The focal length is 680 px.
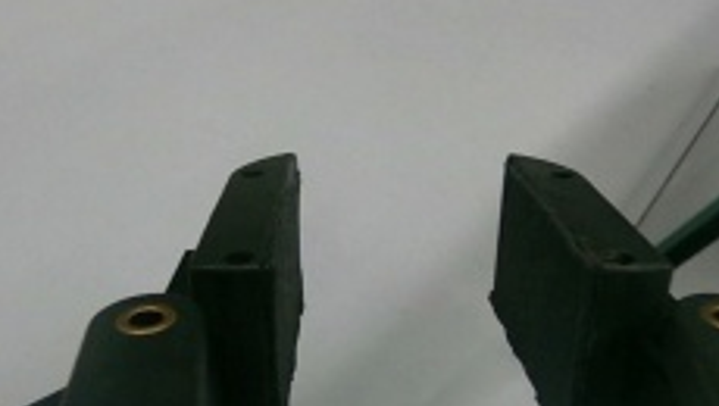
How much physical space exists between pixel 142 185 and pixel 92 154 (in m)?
0.020

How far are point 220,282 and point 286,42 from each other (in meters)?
0.176

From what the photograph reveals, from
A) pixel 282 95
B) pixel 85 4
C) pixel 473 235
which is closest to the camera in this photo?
pixel 473 235

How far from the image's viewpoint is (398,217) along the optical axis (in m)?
0.188

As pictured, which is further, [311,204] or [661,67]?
[661,67]

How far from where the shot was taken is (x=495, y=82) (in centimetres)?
23.7

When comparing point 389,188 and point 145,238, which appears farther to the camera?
point 389,188

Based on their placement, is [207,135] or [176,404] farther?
[207,135]

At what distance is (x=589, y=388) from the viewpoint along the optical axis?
8.1cm

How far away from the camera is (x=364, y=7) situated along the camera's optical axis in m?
0.263

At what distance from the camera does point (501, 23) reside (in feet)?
0.872

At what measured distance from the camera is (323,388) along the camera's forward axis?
0.490 feet

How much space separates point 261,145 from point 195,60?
4.8cm

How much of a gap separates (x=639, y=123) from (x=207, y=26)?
15.2cm

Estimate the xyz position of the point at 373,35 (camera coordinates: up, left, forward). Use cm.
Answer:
(6.0, -0.5, 25.0)

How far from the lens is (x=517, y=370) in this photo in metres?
0.158

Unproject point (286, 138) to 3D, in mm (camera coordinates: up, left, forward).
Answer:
(19, 22, 205)

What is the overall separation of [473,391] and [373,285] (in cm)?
3.6

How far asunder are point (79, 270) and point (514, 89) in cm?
15.1

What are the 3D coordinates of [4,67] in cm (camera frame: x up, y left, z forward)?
(4.3, 11.3, 21.7)

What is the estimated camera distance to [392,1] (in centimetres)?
26.9

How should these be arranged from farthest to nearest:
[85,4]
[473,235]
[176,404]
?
1. [85,4]
2. [473,235]
3. [176,404]

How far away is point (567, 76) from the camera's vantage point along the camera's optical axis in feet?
0.800
